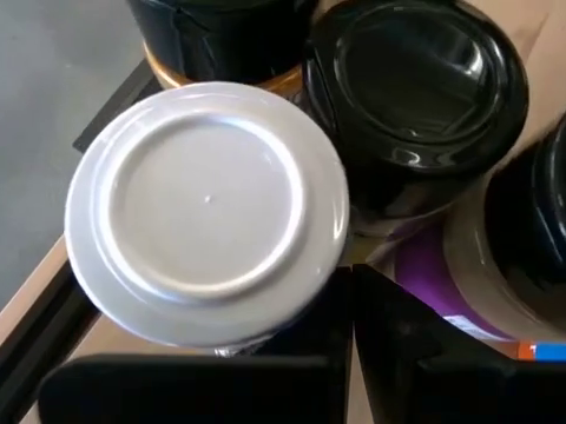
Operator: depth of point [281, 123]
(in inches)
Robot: It's about 2.7 in away.
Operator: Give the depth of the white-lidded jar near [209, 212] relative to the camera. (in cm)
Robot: I'd say 6.6 cm.
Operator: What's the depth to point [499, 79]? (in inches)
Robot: Depth: 2.8 in.
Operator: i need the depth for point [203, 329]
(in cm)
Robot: Around 6.3 cm.
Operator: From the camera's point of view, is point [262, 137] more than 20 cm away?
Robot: No.
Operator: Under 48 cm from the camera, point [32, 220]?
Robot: No.
